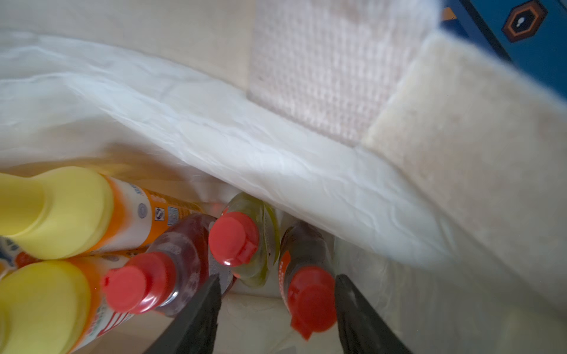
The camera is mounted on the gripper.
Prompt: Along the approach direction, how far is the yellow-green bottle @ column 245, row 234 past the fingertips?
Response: Counting only the direction the gripper points, the yellow-green bottle @ column 245, row 234 is ahead of the jaw tips by 1.7 cm.

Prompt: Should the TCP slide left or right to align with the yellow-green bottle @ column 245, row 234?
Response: In this image, the yellow-green bottle @ column 245, row 234 sits on the gripper's left.

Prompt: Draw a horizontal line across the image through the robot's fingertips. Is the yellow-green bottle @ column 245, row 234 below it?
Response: No.

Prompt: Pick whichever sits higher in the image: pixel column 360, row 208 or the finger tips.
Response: In the image, pixel column 360, row 208 appears higher than the finger tips.

